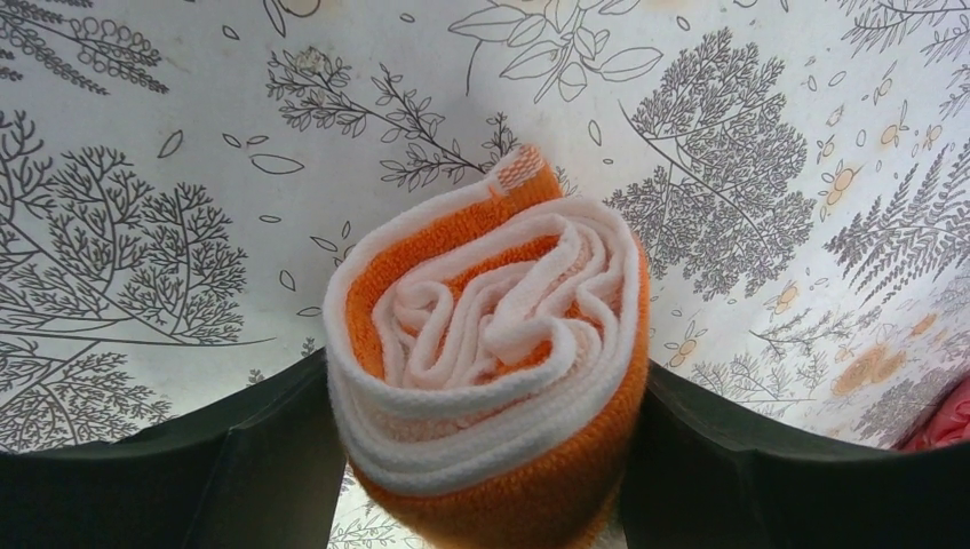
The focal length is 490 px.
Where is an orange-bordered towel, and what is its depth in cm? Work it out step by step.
Location: (486, 300)
Endpoints: (328, 347), (646, 347)
Size in the image = 646 − 328 = 318 px
Physical size ≈ 6.8 cm
Distance from the camera = focal length × physical size / size in the image = 490 × 6.8 / 318 = 10.5 cm
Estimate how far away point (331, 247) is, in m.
0.130
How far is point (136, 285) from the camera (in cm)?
11.5
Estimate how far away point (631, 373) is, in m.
0.100
